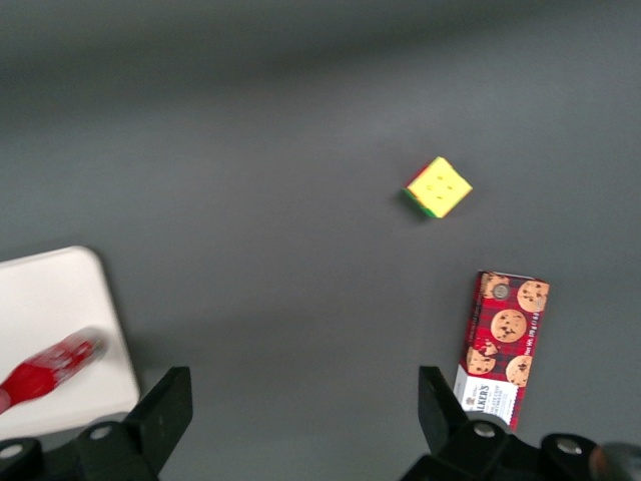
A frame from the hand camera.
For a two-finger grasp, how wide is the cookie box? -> Approx. 3.6in
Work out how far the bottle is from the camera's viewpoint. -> Approx. 18.7in
